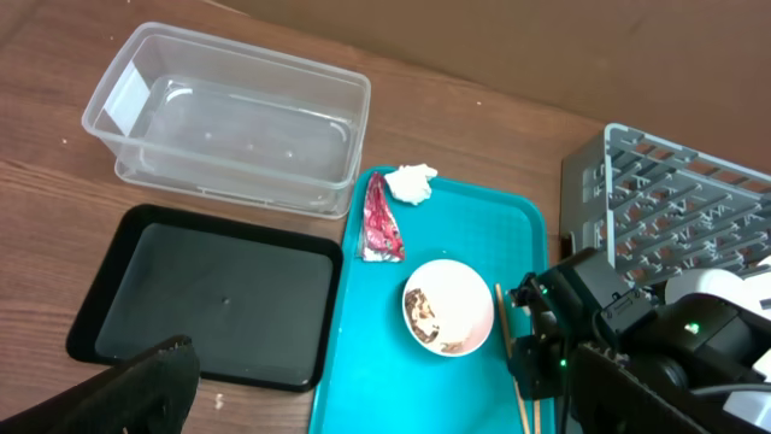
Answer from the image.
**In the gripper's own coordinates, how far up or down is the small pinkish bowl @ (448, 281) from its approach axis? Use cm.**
23.6 cm down

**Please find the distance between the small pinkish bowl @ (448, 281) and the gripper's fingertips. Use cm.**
about 44.2 cm

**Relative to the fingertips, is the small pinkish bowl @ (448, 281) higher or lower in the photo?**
higher

